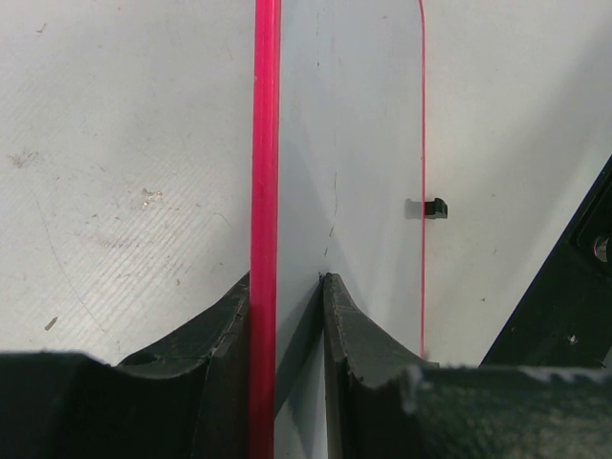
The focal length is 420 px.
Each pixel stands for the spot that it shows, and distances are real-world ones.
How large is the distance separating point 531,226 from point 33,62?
47.9 centimetres

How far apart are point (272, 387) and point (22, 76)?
1.101 feet

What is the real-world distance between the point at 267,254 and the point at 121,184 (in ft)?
0.878

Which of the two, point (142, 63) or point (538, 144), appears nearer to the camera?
point (142, 63)

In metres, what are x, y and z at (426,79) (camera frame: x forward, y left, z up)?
(0.404, -0.118, 0.146)

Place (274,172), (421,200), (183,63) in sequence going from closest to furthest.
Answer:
(274,172) → (183,63) → (421,200)

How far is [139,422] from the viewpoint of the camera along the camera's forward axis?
0.048 metres

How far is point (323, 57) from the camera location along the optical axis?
0.147 meters

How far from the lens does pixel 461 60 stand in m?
0.413

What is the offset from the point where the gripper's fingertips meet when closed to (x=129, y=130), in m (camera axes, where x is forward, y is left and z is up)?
(0.186, 0.138, 0.099)

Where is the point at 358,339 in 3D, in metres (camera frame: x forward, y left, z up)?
(0.088, -0.011, -0.024)

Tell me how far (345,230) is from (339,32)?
7.9 centimetres

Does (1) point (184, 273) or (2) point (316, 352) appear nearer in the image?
(2) point (316, 352)

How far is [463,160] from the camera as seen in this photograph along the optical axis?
412 mm

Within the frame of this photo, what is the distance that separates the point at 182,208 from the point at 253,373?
26.0 centimetres

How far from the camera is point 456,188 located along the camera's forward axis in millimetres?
410

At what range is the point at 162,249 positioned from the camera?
341 mm

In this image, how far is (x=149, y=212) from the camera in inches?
13.34

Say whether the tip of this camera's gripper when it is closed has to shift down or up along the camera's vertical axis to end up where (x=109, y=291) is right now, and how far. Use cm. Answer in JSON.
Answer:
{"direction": "down", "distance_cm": 3.1}

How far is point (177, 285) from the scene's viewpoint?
343mm

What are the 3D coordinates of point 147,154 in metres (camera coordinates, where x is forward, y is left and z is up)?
(0.339, 0.129, 0.061)

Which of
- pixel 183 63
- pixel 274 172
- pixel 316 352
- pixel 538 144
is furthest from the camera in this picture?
pixel 538 144

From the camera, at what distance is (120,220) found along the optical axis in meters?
0.333

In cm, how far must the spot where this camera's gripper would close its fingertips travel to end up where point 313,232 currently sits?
2.3

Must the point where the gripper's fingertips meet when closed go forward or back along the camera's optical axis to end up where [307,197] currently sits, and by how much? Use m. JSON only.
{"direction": "back", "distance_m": 0.018}

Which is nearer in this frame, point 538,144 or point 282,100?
point 282,100

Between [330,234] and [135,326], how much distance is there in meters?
0.247
